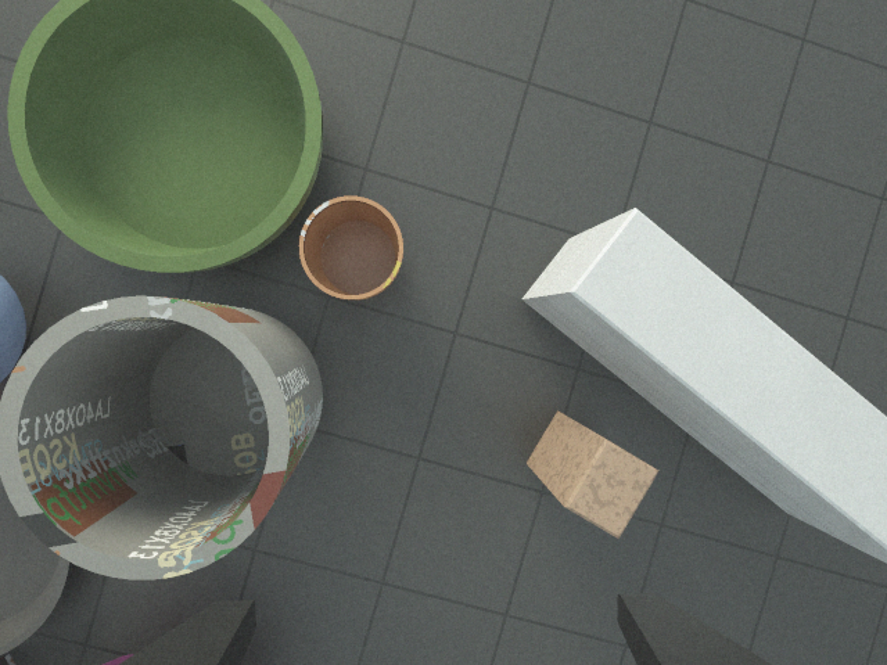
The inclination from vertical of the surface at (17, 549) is 90 deg.
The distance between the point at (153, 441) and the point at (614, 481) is 14.8 cm.
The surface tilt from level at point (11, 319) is 88 deg.
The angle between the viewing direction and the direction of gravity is 4 deg.
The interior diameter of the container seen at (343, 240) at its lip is 2.8 cm.
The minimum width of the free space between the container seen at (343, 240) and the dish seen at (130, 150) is 0.5 cm.
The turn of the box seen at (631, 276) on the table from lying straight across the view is 38 deg.
